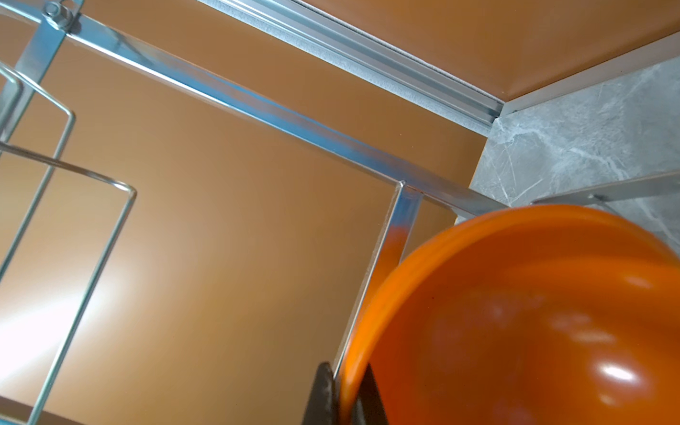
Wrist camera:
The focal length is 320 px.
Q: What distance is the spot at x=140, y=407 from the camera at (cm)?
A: 49cm.
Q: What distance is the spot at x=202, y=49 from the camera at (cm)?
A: 45cm.
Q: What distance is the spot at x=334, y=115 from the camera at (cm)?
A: 47cm.
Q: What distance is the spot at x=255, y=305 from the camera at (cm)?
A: 49cm.
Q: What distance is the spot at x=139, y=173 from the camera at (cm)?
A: 46cm.
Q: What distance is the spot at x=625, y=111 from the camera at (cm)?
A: 23cm.
